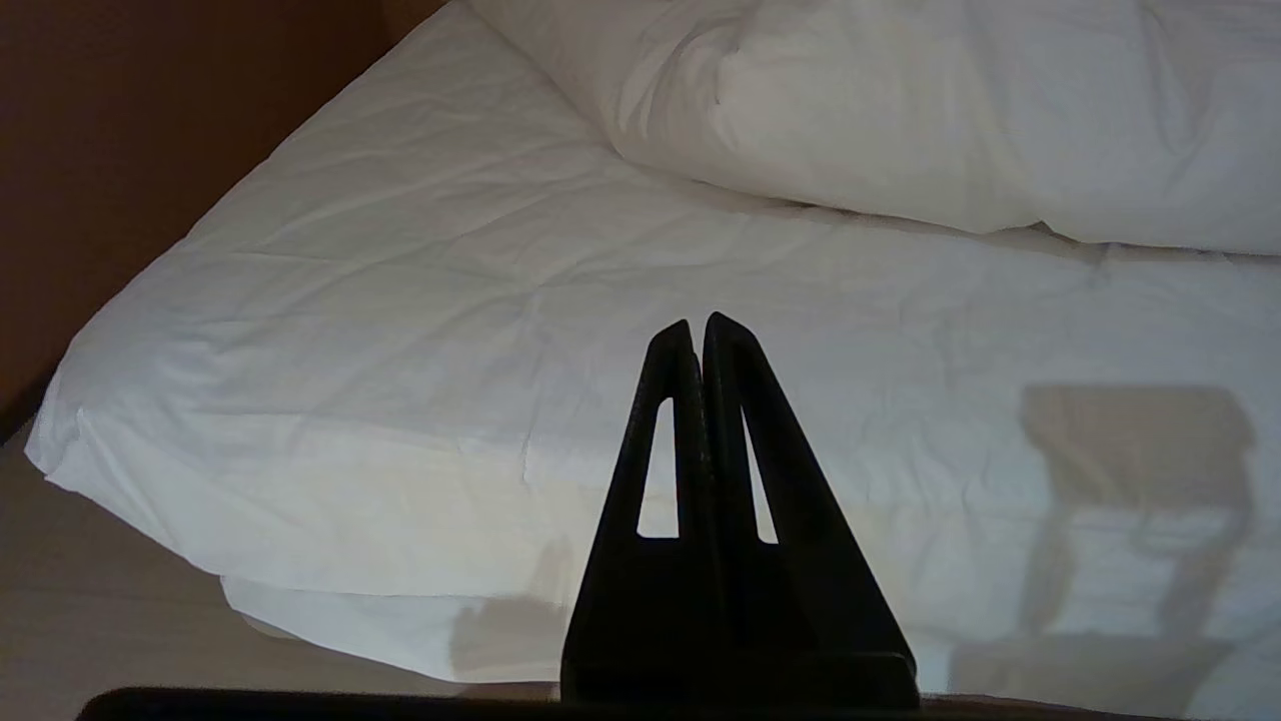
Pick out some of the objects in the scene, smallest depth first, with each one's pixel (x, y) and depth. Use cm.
- white duvet: [1139, 122], 44.3 cm
- white bed: [380, 392], 47.0 cm

